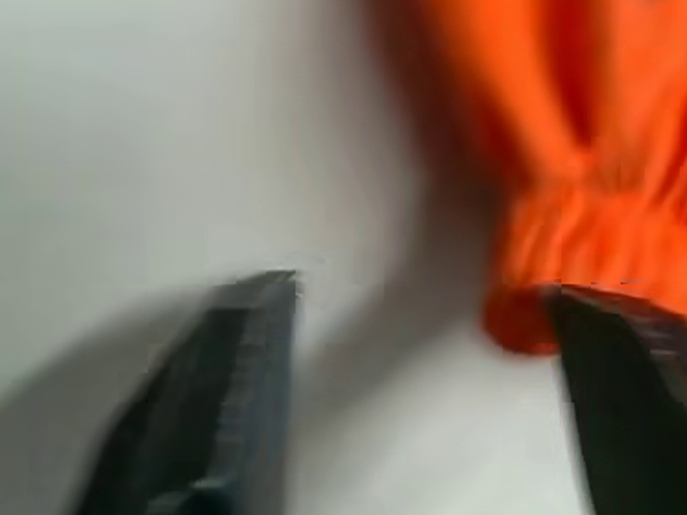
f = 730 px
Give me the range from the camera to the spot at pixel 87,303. 10 centimetres
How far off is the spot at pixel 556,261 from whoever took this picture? 11 centimetres
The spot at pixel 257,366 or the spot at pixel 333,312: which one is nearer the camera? the spot at pixel 257,366
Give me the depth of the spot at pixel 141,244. 10 centimetres
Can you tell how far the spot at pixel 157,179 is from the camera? 10 centimetres
